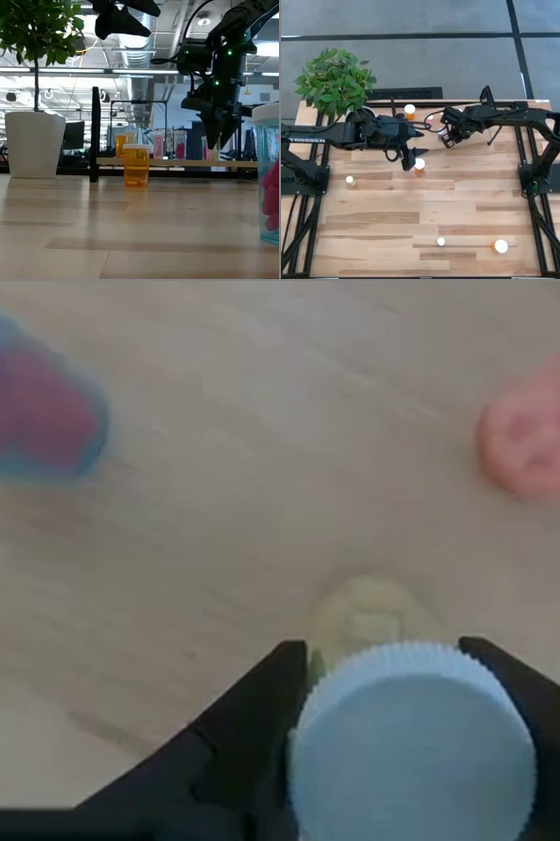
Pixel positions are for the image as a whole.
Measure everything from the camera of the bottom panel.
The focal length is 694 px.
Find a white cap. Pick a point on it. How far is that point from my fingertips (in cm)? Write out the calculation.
Where the fingertips would meet: pixel (377, 670), depth ≈ 10.9 cm
White cap: pixel (410, 768), depth ≈ 7.2 cm
Forward = object depth - fingertip depth = 7.2 - 10.9 = -3.7 cm
Right of the fingertips ≈ 0.0 cm
Down from the fingertips ≈ 0.4 cm
Straight-line distance = √(forward² + right² + down²) = √((-3.7)² + 0.0² + 0.4²) = 3.7 cm
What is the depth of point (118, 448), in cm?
13.3
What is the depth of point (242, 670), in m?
0.14
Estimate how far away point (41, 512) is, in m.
0.13
